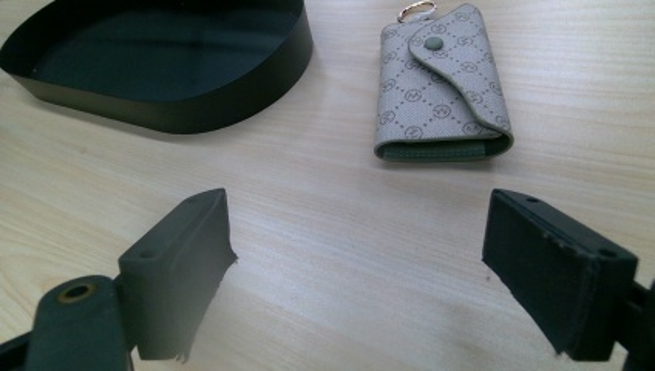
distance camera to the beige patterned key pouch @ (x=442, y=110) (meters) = 0.167
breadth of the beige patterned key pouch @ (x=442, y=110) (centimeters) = 6.3
